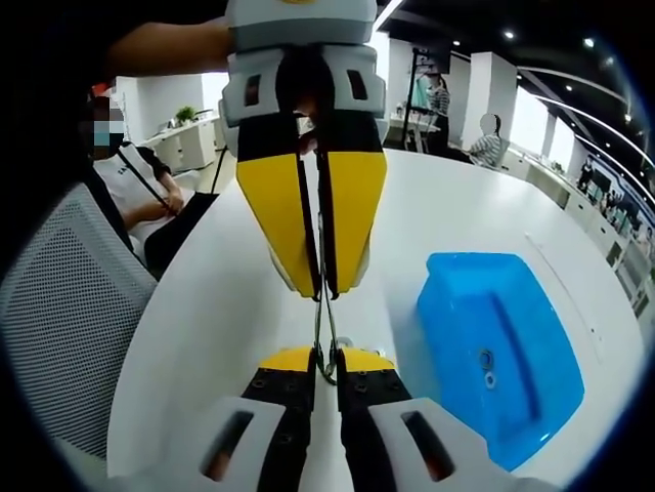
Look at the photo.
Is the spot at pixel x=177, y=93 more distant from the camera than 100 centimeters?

Yes.

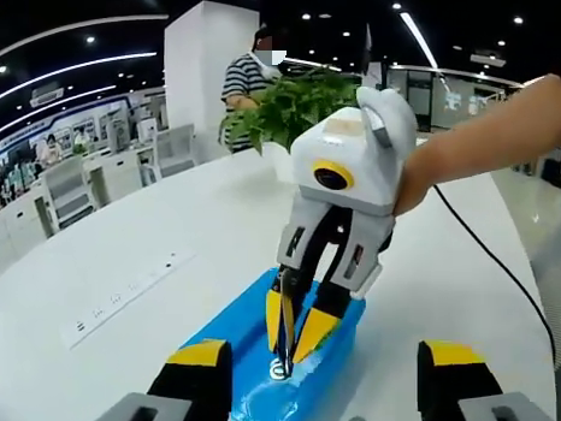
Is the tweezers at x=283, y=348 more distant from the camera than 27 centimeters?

No.

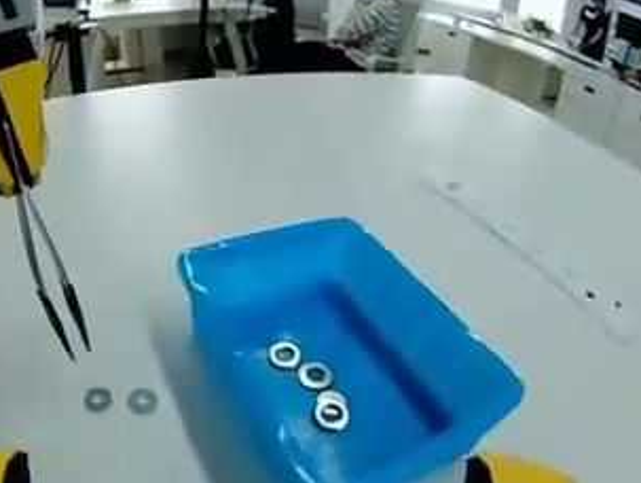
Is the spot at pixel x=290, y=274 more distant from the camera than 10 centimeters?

Yes.

